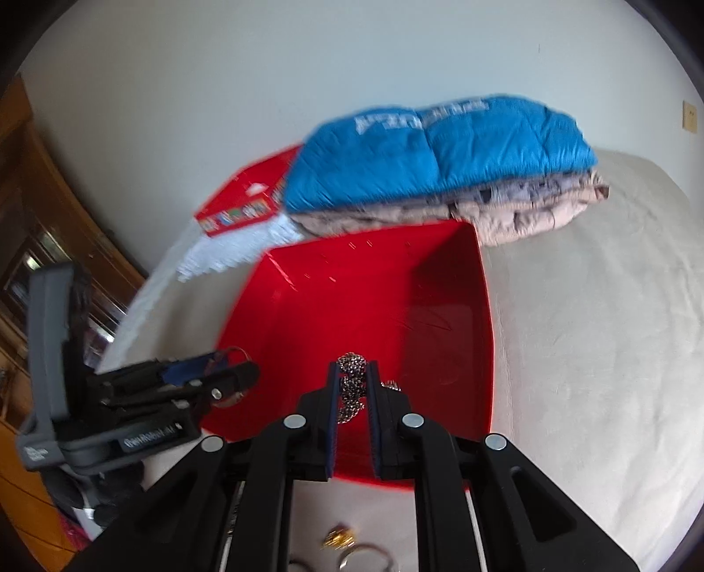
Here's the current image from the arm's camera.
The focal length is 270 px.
camera to the spot at pixel x=522, y=122 distance pls
Tell me briefly. Depth: 0.244 meters.
Which of these is closer to the viewer: the spot at pixel x=281, y=232 or the spot at pixel x=309, y=367? Tell me briefly. The spot at pixel x=309, y=367, it seems.
Estimate the distance from the camera to the spot at pixel x=404, y=83. Tell me briefly. About 0.417 meters from the camera.
Is the spot at pixel x=123, y=263 nearer the camera than the spot at pixel x=522, y=324, or is it the reverse? Tell me briefly. The spot at pixel x=522, y=324 is nearer.
depth of the spot at pixel x=558, y=142
Tell me briefly. Roughly 0.218 meters from the viewpoint.
What's the as-the-crow-flies distance from the spot at pixel x=123, y=263 to the spot at pixel x=558, y=142? Tell me briefly. It comes to 1.742 meters.
